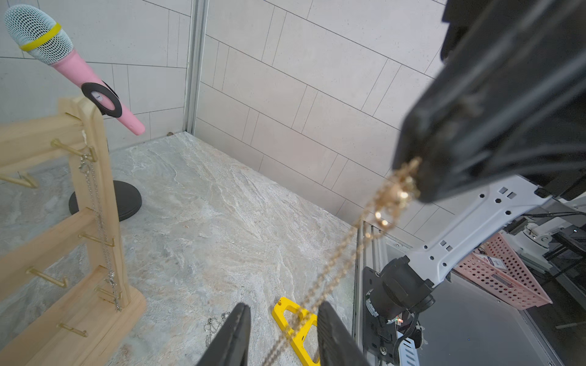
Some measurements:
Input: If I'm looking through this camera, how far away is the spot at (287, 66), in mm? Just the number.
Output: 592
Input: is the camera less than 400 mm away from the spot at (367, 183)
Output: No
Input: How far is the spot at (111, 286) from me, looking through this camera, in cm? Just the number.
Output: 26
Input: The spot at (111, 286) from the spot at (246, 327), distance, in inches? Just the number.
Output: 11
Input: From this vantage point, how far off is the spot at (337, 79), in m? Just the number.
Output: 0.57
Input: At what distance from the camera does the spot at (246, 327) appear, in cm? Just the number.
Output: 8
